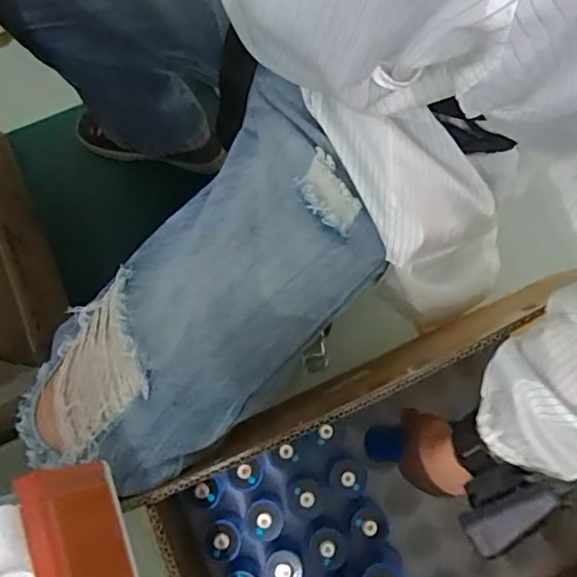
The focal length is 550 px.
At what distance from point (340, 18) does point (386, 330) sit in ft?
2.446

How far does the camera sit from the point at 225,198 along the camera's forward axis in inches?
18.77

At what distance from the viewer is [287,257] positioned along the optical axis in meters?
0.420

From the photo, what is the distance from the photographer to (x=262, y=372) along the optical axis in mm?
430

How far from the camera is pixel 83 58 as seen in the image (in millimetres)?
638

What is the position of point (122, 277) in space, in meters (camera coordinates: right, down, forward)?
(-0.136, -0.009, 0.450)

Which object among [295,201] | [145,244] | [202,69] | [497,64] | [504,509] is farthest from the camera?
[202,69]

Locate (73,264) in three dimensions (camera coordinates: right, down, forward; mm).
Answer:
(-360, -41, 915)

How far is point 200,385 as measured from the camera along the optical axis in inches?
15.91

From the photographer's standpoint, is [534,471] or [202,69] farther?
[202,69]

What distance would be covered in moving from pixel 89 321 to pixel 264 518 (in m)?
0.280

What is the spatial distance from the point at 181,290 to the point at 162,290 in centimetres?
2.0

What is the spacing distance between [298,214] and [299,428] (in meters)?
0.162

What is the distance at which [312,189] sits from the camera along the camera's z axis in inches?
17.26

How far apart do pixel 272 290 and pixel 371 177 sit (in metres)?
0.118

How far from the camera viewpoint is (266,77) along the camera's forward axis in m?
0.474

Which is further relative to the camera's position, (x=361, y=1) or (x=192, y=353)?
(x=192, y=353)

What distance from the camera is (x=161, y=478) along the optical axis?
0.413 meters

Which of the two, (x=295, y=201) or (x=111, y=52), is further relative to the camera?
(x=111, y=52)

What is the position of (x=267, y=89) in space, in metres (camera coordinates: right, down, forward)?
(-0.018, -0.176, 0.474)

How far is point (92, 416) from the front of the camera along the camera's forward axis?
0.390m

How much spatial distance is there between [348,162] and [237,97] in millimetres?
147

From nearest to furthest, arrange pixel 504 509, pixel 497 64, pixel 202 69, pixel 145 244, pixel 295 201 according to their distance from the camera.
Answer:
pixel 497 64 < pixel 504 509 < pixel 295 201 < pixel 145 244 < pixel 202 69
